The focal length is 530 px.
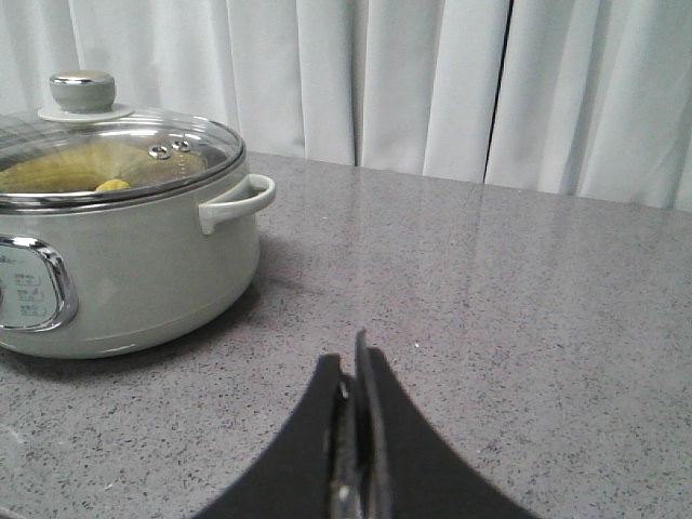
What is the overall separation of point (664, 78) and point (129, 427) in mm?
678

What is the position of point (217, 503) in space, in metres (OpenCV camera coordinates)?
(-0.015, 0.031, 0.065)

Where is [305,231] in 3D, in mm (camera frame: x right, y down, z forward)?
(-44, -18, 625)

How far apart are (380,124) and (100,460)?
1.970 ft

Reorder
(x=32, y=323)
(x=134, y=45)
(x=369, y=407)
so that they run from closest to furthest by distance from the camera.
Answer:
(x=369, y=407) → (x=32, y=323) → (x=134, y=45)

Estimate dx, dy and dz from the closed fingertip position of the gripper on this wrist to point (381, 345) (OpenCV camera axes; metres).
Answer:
(0.029, 0.050, 0.324)

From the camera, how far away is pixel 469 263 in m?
0.566

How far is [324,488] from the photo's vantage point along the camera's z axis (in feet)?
0.221

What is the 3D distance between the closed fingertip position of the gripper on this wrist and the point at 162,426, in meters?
0.287

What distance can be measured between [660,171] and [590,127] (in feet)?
0.340

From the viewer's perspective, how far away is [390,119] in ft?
2.605

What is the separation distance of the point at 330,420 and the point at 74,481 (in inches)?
12.07

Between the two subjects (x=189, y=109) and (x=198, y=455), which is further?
(x=189, y=109)

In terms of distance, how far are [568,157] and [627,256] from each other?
7.52 inches

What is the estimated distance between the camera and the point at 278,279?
528 millimetres

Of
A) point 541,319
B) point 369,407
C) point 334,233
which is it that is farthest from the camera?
point 334,233

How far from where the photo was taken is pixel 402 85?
2.518 ft

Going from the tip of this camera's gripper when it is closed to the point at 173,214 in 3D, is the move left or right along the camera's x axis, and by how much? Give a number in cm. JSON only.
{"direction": "left", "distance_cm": 12.1}

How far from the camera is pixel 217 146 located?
46.1cm

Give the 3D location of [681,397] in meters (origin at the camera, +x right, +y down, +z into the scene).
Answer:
(0.249, 0.111, 0.395)

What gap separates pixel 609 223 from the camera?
26.20 inches

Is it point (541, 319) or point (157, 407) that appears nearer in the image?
point (157, 407)

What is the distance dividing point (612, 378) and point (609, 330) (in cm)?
6.7

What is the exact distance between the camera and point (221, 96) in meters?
0.873

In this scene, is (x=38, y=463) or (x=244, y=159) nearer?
(x=38, y=463)

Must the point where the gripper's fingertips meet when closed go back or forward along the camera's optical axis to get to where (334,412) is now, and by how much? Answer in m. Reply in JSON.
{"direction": "back", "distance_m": 0.029}

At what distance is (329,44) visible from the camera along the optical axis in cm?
76.4
